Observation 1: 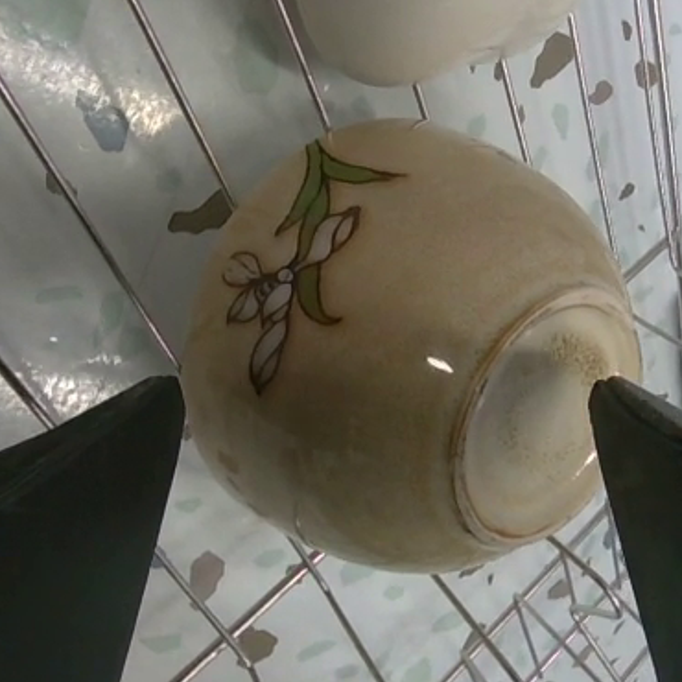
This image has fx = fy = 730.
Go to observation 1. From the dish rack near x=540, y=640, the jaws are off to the left as seen in the photo.
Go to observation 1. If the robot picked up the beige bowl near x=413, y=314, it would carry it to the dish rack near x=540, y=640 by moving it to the right in the frame.
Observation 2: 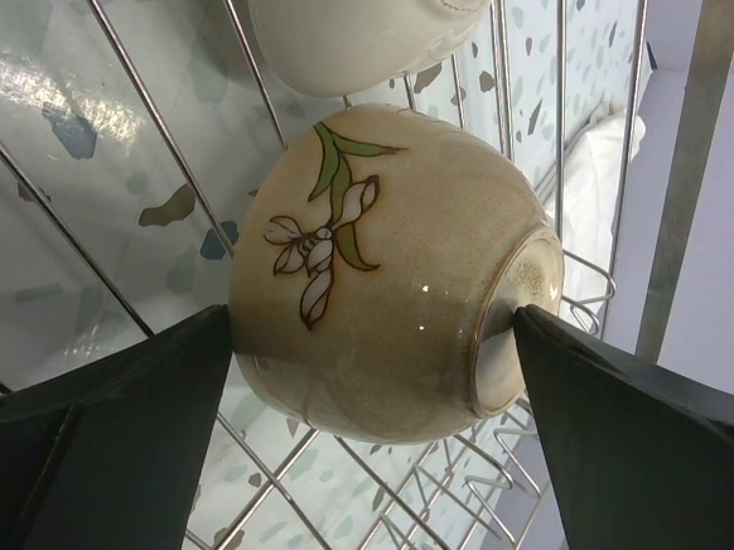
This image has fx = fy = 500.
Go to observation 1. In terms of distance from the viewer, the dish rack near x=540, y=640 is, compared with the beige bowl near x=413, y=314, farther.
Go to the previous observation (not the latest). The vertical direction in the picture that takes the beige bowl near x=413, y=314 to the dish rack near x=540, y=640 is down.
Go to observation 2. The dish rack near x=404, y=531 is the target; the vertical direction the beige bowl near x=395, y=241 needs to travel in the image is down.
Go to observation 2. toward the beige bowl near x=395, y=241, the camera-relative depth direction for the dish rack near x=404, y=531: closer
